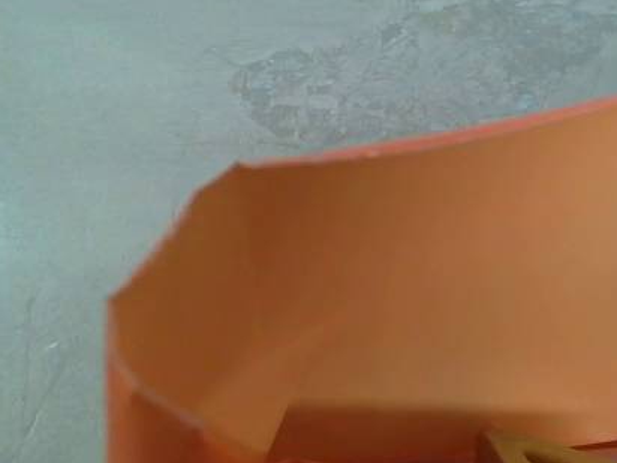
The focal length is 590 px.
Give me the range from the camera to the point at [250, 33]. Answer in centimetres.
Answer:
37.8 cm
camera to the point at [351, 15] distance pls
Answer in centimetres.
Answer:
39.2 cm
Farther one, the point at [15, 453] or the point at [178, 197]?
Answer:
the point at [178, 197]
